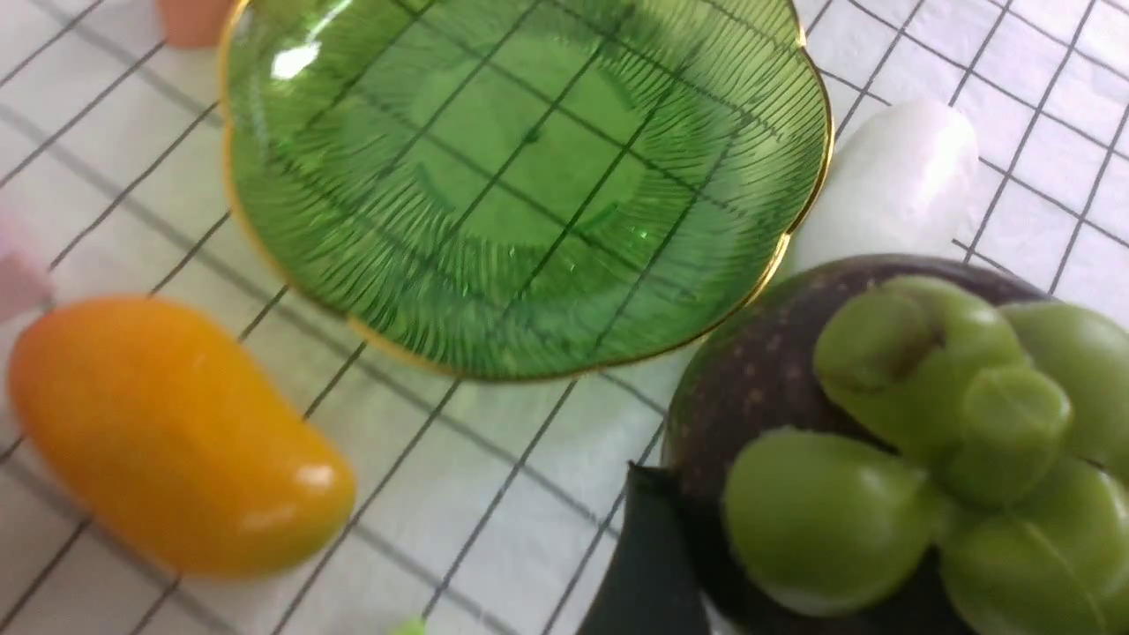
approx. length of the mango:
12 cm
